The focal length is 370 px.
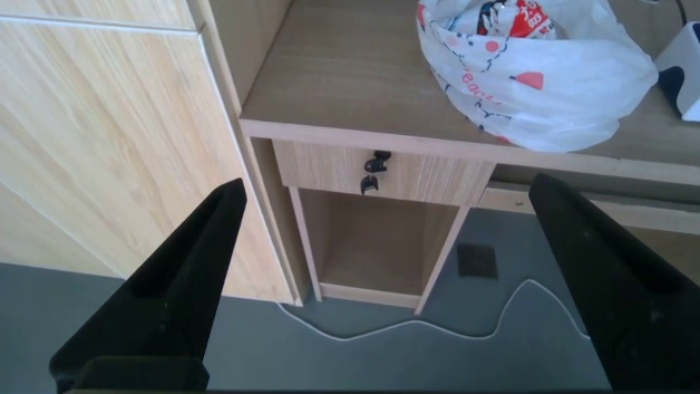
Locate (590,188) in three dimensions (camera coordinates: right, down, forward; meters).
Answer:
(0.336, -0.012, 0.514)

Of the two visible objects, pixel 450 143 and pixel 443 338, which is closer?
pixel 450 143

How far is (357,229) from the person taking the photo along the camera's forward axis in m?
1.017

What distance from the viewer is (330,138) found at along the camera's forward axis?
454 mm

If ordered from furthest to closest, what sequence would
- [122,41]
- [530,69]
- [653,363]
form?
[122,41] > [530,69] > [653,363]

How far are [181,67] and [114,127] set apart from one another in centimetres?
16.4

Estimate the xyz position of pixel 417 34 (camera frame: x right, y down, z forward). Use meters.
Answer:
(0.101, -0.240, 0.553)

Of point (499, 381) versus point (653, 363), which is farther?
point (499, 381)

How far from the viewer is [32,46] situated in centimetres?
40.1

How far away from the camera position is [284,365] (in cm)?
94.2

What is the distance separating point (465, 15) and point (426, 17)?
10.3cm

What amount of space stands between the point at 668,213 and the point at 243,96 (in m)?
0.593

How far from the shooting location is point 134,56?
39.3 centimetres

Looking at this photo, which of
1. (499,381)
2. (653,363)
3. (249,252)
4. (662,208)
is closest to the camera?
(653,363)

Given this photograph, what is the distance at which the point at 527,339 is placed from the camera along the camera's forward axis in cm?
99.8

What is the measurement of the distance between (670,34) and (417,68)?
40.9cm

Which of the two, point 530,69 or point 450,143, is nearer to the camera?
point 530,69

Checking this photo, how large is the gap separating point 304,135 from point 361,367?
2.356 feet

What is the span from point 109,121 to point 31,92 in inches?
3.42

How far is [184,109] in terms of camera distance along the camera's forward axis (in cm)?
44.6

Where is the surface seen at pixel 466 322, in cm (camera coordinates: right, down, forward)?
(32.7, 35.1, 102.3)

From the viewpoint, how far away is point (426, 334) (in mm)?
1002

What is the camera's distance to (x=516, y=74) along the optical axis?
35.5 cm
